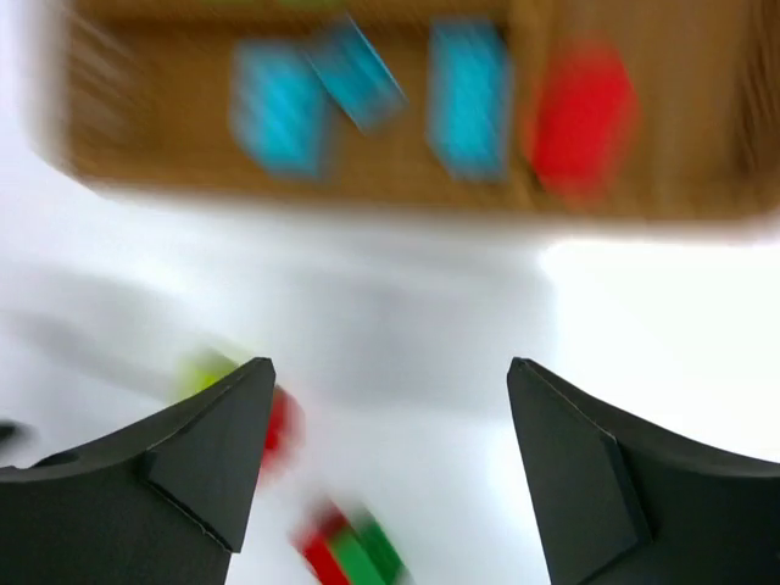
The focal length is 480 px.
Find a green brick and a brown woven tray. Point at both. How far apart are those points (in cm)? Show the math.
Green brick: pixel (354, 560), depth ~ 28.3 cm
Brown woven tray: pixel (150, 61), depth ~ 30.9 cm
Difference in the image plane ~ 33.8 cm
Depth difference = 30.9 - 28.3 = 2.6 cm
Total distance = sqrt(difference in the image plane**2 + depth difference**2) = sqrt(33.8**2 + 2.6**2) = 33.9 cm
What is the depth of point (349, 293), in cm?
30.1
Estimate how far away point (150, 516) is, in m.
0.073
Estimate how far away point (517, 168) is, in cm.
21.7
